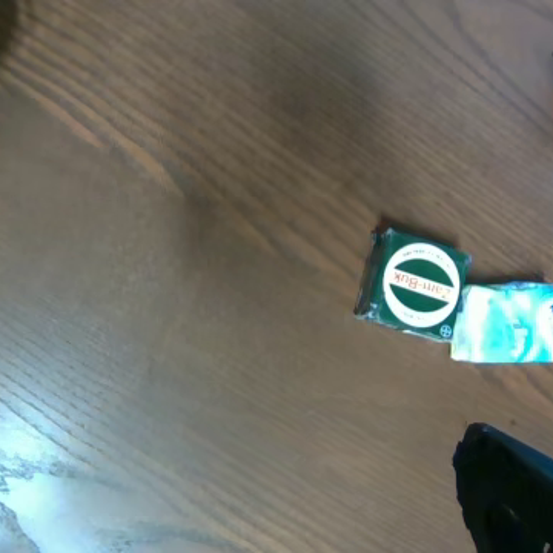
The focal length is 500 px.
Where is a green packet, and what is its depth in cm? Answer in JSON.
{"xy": [417, 268], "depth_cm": 33.2}
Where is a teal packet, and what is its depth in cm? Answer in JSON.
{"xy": [509, 331], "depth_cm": 33.2}
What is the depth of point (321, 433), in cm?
34.1
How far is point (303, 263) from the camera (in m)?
0.35
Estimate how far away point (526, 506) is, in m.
0.07
